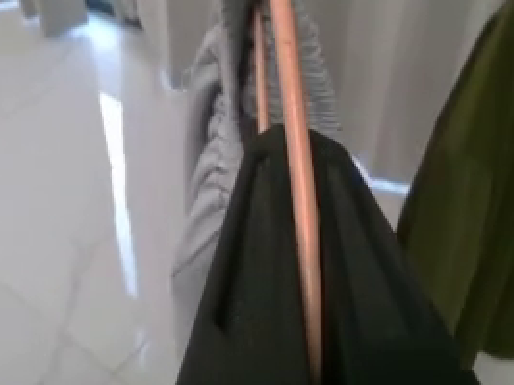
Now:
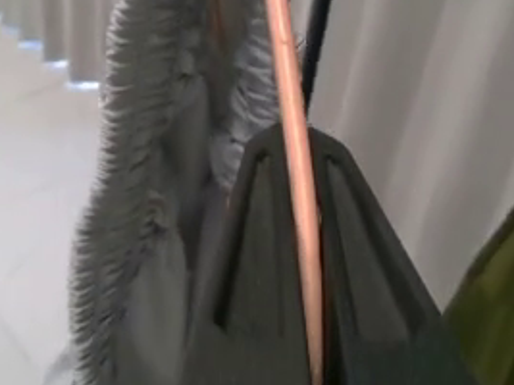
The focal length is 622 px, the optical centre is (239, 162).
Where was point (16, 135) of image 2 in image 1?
out of view
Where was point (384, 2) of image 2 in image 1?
out of view
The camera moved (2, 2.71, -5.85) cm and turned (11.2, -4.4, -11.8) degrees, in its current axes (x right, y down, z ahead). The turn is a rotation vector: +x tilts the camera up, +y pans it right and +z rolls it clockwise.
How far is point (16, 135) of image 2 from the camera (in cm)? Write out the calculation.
Match in image 1: out of view, so can't triangulate
Estimated depth: about 200.8 cm
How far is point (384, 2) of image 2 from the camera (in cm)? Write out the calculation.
Match in image 1: out of view, so can't triangulate
Estimated depth: about 130.4 cm
